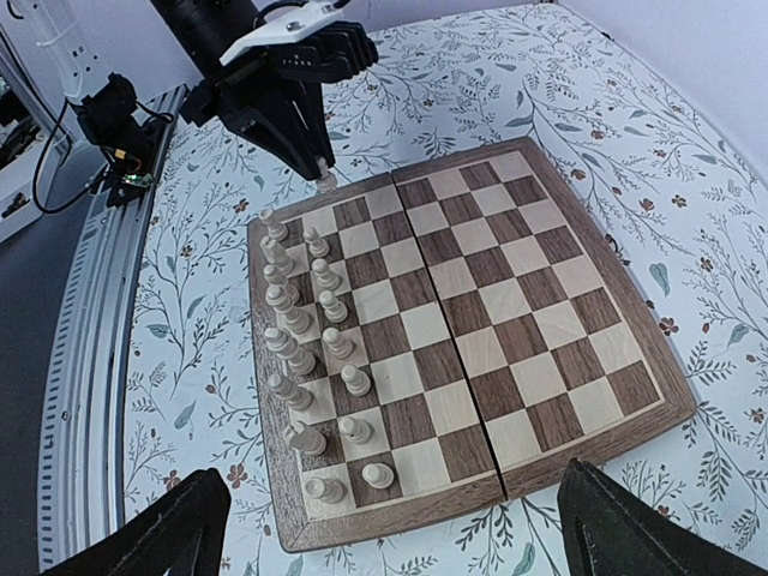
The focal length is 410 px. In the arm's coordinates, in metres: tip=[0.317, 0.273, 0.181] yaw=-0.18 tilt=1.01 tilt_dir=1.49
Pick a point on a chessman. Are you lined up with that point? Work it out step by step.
Chessman: pixel (307, 441)
Spot straight below the gripper: (431, 506)
Error right in the picture ≈ -0.076 m
Error up in the picture ≈ 0.042 m
Picture right, in the arm's axes = (cos(yaw), sin(yaw)) = (cos(-0.18), sin(-0.18)) = (0.984, -0.179)
Picture up, in the arm's axes = (-sin(yaw), cos(yaw)) = (0.179, 0.984)
Move = error right × picture right + error up × picture up = -0.076 × (0.984, -0.179) + 0.042 × (0.179, 0.984) = (-0.067, 0.055) m
New position = tip + move = (0.317, 0.273) + (-0.067, 0.055) = (0.250, 0.328) m
Length of the move = √((-0.067)² + 0.055²) = 0.087 m
Lined up (within 0.02 m)? 0.087 ≥ 0.02, so no
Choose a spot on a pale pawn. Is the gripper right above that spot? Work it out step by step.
Pale pawn: pixel (276, 228)
Spot straight below the gripper: (431, 506)
Error right in the picture ≈ -0.117 m
Error up in the picture ≈ 0.221 m
Picture right, in the arm's axes = (cos(yaw), sin(yaw)) = (cos(-0.18), sin(-0.18)) = (0.984, -0.179)
Picture up, in the arm's axes = (-sin(yaw), cos(yaw)) = (0.179, 0.984)
Move = error right × picture right + error up × picture up = -0.117 × (0.984, -0.179) + 0.221 × (0.179, 0.984) = (-0.076, 0.238) m
New position = tip + move = (0.317, 0.273) + (-0.076, 0.238) = (0.241, 0.511) m
Length of the move = √((-0.076)² + 0.238²) = 0.250 m
Lined up (within 0.02 m)? 0.250 ≥ 0.02, so no
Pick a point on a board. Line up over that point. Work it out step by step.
Board: pixel (516, 354)
Spot straight below the gripper: (431, 506)
Error right in the picture ≈ 0.062 m
Error up in the picture ≈ 0.092 m
Picture right, in the arm's axes = (cos(yaw), sin(yaw)) = (cos(-0.18), sin(-0.18)) = (0.984, -0.179)
Picture up, in the arm's axes = (-sin(yaw), cos(yaw)) = (0.179, 0.984)
Move = error right × picture right + error up × picture up = 0.062 × (0.984, -0.179) + 0.092 × (0.179, 0.984) = (0.077, 0.079) m
New position = tip + move = (0.317, 0.273) + (0.077, 0.079) = (0.394, 0.352) m
Length of the move = √(0.077² + 0.079²) = 0.110 m
Already lined up (within 0.02 m)? 0.110 ≥ 0.02, so no
